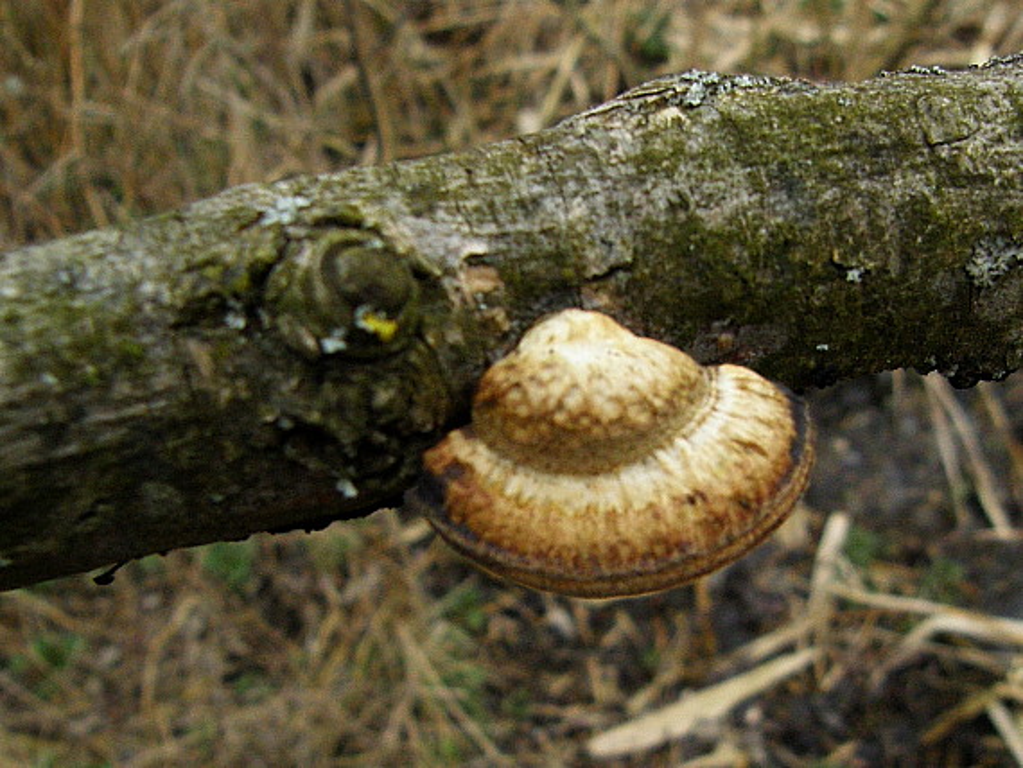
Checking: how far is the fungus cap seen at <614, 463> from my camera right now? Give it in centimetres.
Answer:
24.1 cm
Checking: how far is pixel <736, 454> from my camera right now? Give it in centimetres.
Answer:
24.5 cm
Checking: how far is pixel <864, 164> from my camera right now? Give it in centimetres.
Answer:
25.3 cm
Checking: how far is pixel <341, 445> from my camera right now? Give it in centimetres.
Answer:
22.9 cm
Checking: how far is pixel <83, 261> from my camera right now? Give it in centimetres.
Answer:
21.9 cm
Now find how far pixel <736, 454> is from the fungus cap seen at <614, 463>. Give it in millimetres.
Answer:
25 mm
